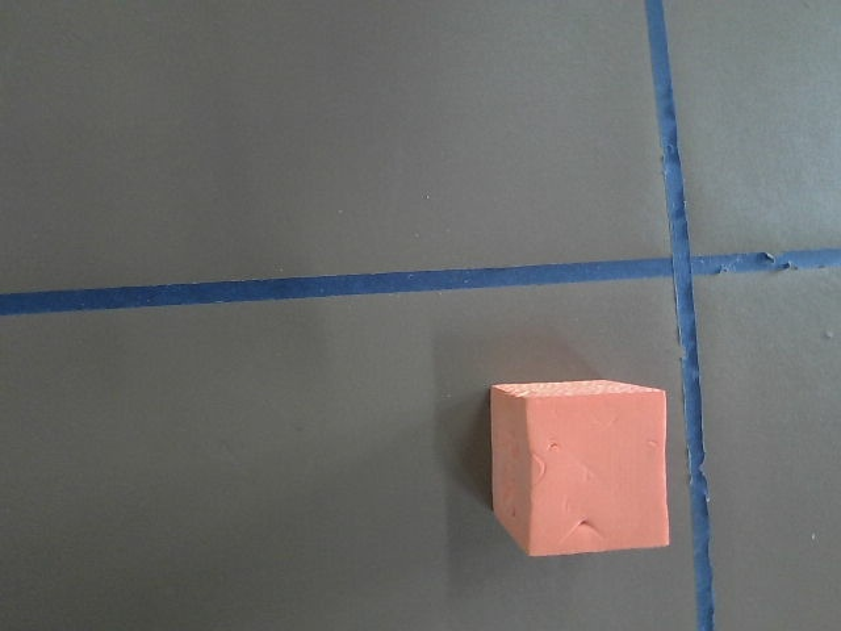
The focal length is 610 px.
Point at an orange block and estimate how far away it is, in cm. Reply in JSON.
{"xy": [580, 446], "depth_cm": 23.9}
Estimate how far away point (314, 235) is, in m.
0.292
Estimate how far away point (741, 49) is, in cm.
32.1
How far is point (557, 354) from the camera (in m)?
0.302
